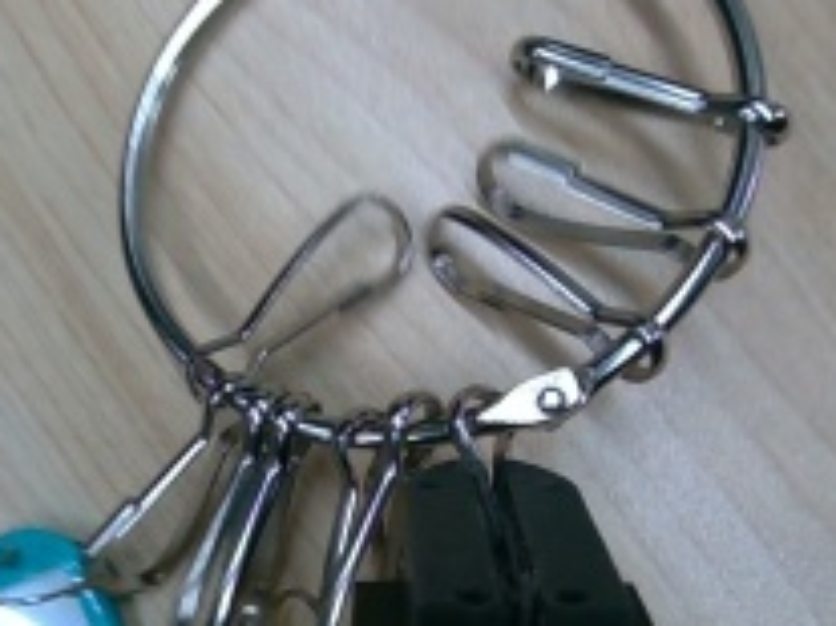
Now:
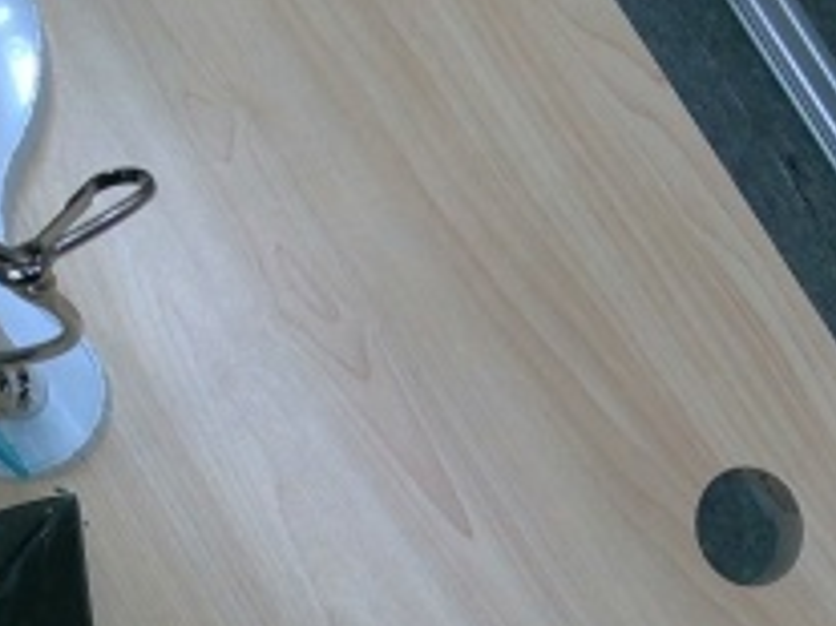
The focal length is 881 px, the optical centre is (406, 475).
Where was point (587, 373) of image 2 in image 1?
out of view
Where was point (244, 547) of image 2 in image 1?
out of view
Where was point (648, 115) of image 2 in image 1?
out of view
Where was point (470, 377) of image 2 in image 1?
out of view
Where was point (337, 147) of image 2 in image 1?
out of view
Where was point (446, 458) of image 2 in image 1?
out of view
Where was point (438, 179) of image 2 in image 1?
out of view
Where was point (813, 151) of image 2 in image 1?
out of view
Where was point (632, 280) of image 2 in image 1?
out of view
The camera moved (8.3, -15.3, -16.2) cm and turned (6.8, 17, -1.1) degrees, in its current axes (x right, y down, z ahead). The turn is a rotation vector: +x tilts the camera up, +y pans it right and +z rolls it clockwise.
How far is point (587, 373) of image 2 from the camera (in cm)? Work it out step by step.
Same point in image 1: out of view, so can't triangulate
Estimated depth ≈ 35.5 cm
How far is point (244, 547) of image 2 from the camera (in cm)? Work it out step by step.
Same point in image 1: out of view, so can't triangulate
Estimated depth ≈ 31.6 cm
